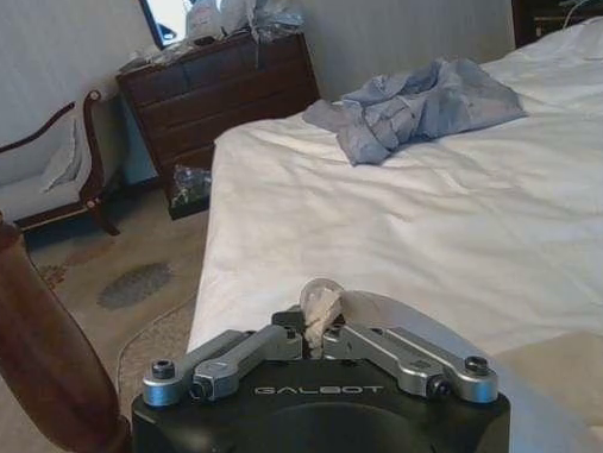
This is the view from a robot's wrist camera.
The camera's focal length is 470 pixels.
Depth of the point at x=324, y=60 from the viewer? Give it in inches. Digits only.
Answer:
132.1
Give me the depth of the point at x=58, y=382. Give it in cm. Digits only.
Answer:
52.5
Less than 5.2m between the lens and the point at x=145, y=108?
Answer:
Yes.
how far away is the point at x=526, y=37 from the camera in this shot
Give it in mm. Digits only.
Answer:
3367
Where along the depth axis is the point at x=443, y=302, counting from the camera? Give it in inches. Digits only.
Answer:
20.9
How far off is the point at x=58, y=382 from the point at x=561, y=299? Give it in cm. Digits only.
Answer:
55.2
